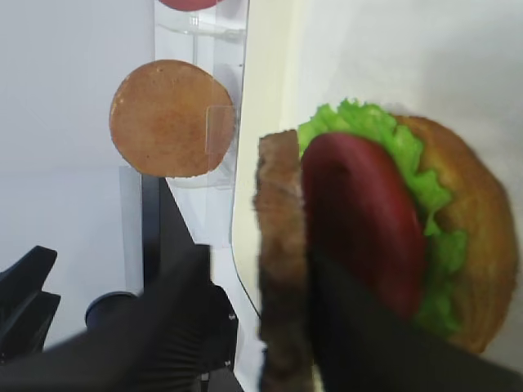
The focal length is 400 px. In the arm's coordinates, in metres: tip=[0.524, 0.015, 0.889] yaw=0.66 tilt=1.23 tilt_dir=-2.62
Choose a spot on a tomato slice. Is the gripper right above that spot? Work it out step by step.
Tomato slice: pixel (364, 221)
Where the gripper would land: (367, 249)
Gap right in the image: about -0.002 m
Gap up in the image: about 0.009 m
Image right, in the arm's axes = (cos(yaw), sin(yaw)) = (cos(0.66), sin(0.66)) = (0.790, 0.613)
Image up, in the arm's axes = (-sin(yaw), cos(yaw)) = (-0.613, 0.790)
Move = gap right * image right + gap up * image up = -0.002 * (0.790, 0.613) + 0.009 * (-0.613, 0.790) = (-0.007, 0.006) m
New position = tip + move = (0.524, 0.015) + (-0.007, 0.006) = (0.517, 0.021) m
Length of the move = sqrt((-0.007)^2 + 0.006^2) = 0.009 m
Lined up (within 0.02 m)? 0.009 < 0.02, so yes
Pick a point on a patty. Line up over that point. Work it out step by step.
Patty: pixel (282, 270)
Where the gripper would land: (367, 249)
Gap right in the image: about 0.018 m, ignoring height (the point only appears left of the landing spot because of the viewpoint)
Gap up in the image: about 0.007 m, ignoring height (the point only appears below the landing spot because of the viewpoint)
Image right, in the arm's axes = (cos(yaw), sin(yaw)) = (cos(0.66), sin(0.66)) = (0.790, 0.613)
Image up, in the arm's axes = (-sin(yaw), cos(yaw)) = (-0.613, 0.790)
Move = gap right * image right + gap up * image up = 0.018 * (0.790, 0.613) + 0.007 * (-0.613, 0.790) = (0.010, 0.017) m
New position = tip + move = (0.524, 0.015) + (0.010, 0.017) = (0.534, 0.032) m
Length of the move = sqrt(0.010^2 + 0.017^2) = 0.01972 m
Already lined up (within 0.02 m)? 0.01972 < 0.02, so yes
